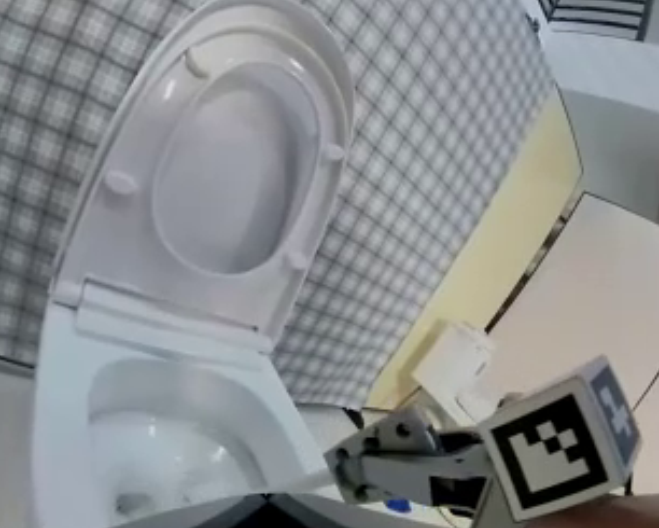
- depth reading for the point at 319,393 (mm): 1231
- nearest pick (the point at 427,95, the point at 468,177): point at 427,95
- measured depth of the point at 416,285 (mm): 1274
- the point at 173,192 camera depth (mm): 452
- 3D distance between the point at 427,95 and the point at 24,350 (mm): 1294
- the point at 169,380 vs the point at 24,350 nearer camera: point at 169,380
- point-to-point distance the point at 169,380–the point at 416,285 (mm): 1037
